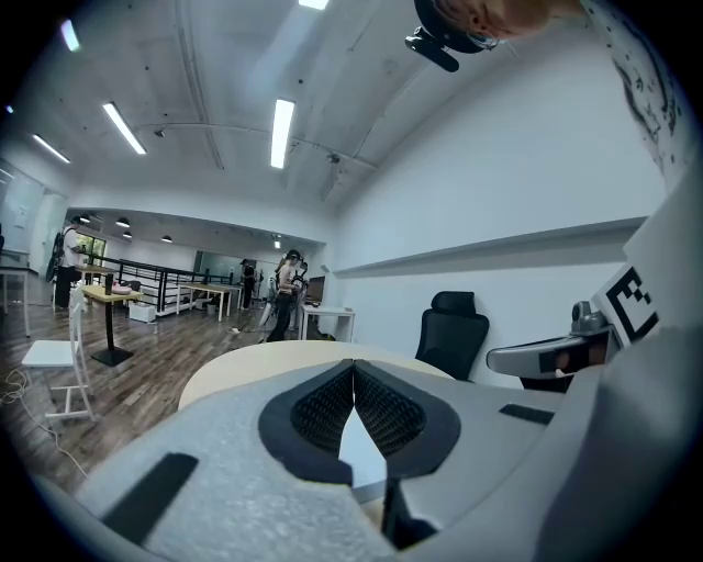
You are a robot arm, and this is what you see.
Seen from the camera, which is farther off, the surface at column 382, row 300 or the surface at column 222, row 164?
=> the surface at column 222, row 164
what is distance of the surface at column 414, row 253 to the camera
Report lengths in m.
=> 1.45 m
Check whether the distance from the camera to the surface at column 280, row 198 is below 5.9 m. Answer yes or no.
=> yes
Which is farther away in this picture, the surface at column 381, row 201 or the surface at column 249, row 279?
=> the surface at column 249, row 279
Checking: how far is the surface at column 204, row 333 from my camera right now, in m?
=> 2.31 m
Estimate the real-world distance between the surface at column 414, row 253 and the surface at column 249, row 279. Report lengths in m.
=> 5.02 m
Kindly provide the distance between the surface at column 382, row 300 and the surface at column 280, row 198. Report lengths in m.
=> 3.09 m
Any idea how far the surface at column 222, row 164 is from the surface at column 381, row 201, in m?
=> 3.52 m
